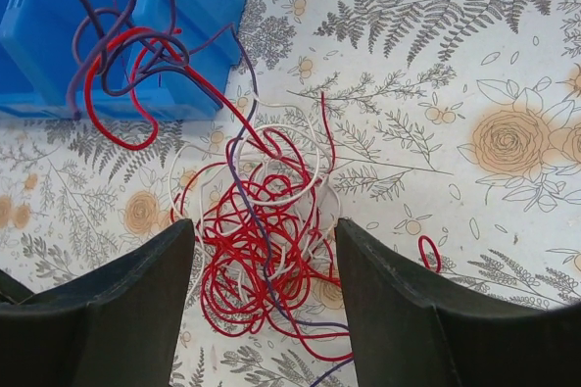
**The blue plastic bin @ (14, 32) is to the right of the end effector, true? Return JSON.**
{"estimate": false}

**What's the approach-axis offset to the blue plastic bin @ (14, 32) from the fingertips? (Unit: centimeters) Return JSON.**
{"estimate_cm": 19.7}

